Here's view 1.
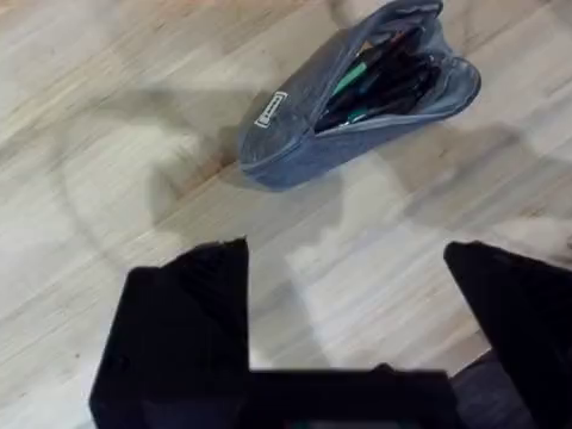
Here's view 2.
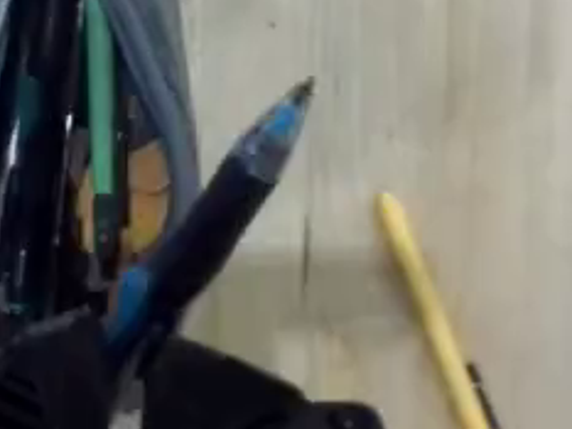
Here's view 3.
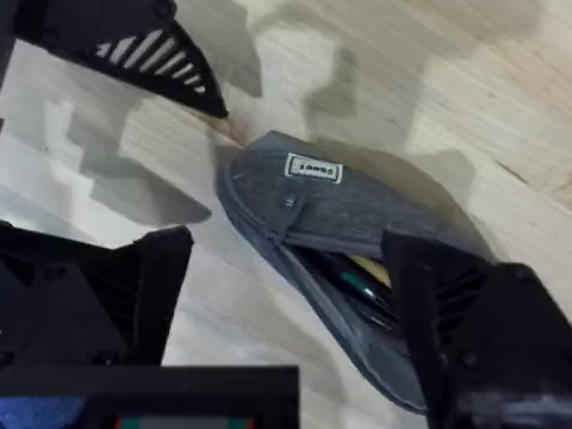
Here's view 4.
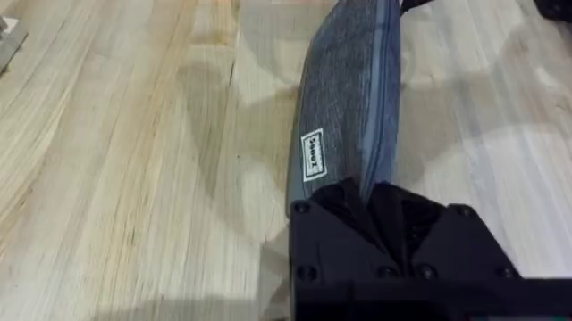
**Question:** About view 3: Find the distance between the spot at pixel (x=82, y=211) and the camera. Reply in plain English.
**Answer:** The spot at pixel (x=82, y=211) sits 36 cm from the camera.

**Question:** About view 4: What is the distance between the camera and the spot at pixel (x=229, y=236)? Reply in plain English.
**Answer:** From the lens, the spot at pixel (x=229, y=236) is about 25 cm away.

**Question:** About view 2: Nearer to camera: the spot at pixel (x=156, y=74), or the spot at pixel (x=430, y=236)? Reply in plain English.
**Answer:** Looking at the spot at pixel (x=156, y=74) and the spot at pixel (x=430, y=236), the camera sits closer to the spot at pixel (x=156, y=74).

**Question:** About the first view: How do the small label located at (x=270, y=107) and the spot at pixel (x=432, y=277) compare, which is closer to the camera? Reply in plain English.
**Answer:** Comparing how far the small label located at (x=270, y=107) and the spot at pixel (x=432, y=277) are from the camera, the nearer is the small label located at (x=270, y=107).

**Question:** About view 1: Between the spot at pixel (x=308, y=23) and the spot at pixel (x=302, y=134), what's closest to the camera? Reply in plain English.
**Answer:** Out of the spot at pixel (x=308, y=23) and the spot at pixel (x=302, y=134), closest to the camera is the spot at pixel (x=302, y=134).

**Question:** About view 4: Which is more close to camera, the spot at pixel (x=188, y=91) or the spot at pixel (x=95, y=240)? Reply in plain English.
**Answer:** Of the spot at pixel (x=188, y=91) and the spot at pixel (x=95, y=240), the lower depth value goes to the spot at pixel (x=95, y=240).

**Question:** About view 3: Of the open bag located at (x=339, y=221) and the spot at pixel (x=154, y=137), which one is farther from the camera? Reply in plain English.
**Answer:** Of the spot at pixel (x=154, y=137) and the open bag located at (x=339, y=221), the one farther from the camera is the spot at pixel (x=154, y=137).

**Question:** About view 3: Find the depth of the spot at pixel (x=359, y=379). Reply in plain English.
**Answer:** Relative to the camera, the spot at pixel (x=359, y=379) sits at a depth of 39 cm.

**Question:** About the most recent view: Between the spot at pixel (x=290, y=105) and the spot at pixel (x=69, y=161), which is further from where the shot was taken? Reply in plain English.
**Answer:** Out of the spot at pixel (x=69, y=161) and the spot at pixel (x=290, y=105), the one further from the camera is the spot at pixel (x=290, y=105).

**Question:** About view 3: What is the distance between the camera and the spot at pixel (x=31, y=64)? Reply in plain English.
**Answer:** The distance between the camera and the spot at pixel (x=31, y=64) comes out to 32 cm.

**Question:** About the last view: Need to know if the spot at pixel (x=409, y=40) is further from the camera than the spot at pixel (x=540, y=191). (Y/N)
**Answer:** Y

